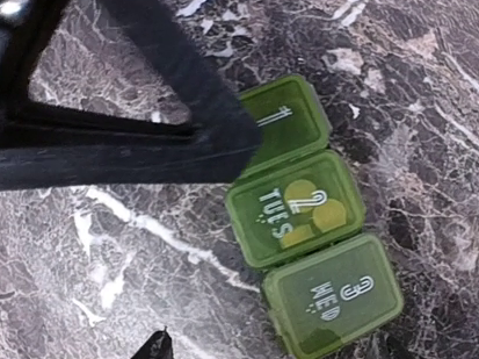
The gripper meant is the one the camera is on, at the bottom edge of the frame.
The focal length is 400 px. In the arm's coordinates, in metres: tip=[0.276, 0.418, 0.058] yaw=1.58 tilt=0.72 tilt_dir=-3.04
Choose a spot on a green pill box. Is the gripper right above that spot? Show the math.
Green pill box: at (331, 298)
Spot straight below the gripper: (278, 340)
Gap right in the image ≈ 0.016 m
Gap up in the image ≈ 0.013 m
Image right, in the arm's axes = (cos(yaw), sin(yaw)) = (cos(1.58), sin(1.58)) = (-0.009, 1.000)
Image up, in the arm's axes = (-sin(yaw), cos(yaw)) = (-1.000, -0.009)
Move = gap right × image right + gap up × image up = 0.016 × (-0.009, 1.000) + 0.013 × (-1.000, -0.009) = (-0.013, 0.016) m
Goal = tip + move = (0.276, 0.418) + (-0.013, 0.016) = (0.263, 0.434) m
Length of the move = √((-0.013)² + 0.016²) = 0.021 m
Lined up (within 0.02 m)? 0.021 ≥ 0.02, so no
